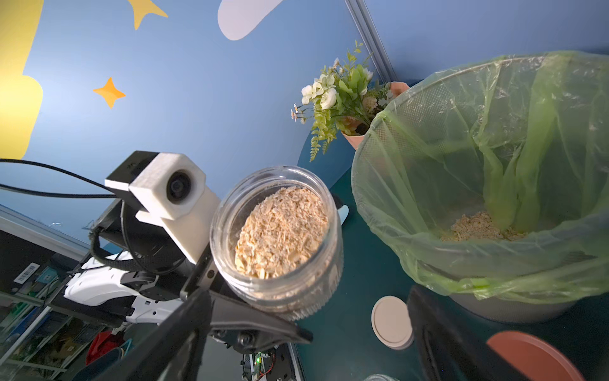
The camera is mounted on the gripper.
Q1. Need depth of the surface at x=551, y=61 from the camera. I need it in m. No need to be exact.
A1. 0.23

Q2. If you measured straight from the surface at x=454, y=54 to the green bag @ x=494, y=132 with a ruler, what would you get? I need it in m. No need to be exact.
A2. 0.32

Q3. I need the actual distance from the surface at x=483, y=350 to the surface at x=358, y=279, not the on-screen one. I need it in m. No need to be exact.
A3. 0.49

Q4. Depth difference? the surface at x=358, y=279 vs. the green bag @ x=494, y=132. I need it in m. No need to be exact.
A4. 0.20

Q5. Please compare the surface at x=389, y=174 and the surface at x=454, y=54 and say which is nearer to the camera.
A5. surface at x=389, y=174

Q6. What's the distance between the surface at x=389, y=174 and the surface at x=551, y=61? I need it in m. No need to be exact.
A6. 0.21

